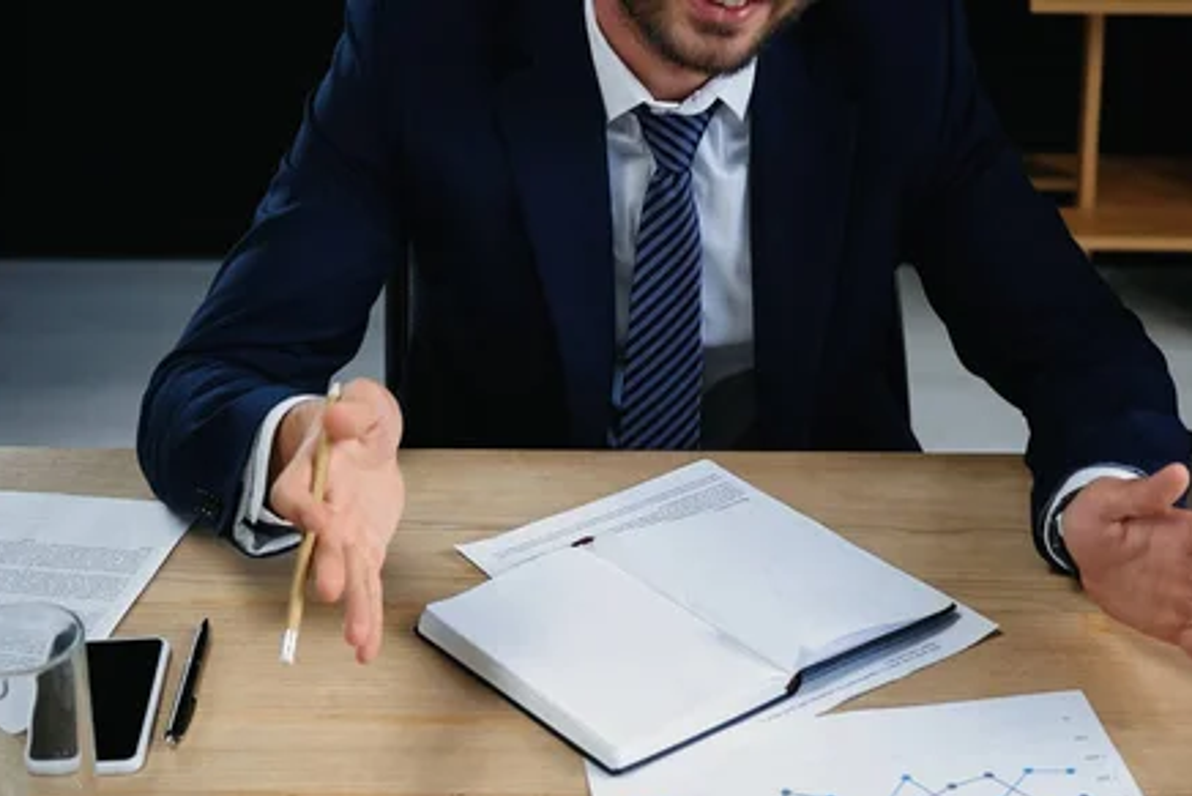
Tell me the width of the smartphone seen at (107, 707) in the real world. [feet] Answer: Looks like 0.2 feet.
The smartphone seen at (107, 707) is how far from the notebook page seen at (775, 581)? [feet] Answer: Roughly 1.2 feet in a straight line.
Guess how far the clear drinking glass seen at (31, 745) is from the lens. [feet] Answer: The camera is 4.2 feet from the clear drinking glass seen at (31, 745).
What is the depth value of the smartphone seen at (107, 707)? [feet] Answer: Maybe 4.6 feet.
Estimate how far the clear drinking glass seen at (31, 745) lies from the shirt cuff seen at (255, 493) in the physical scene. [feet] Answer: Approximately 1.0 feet.
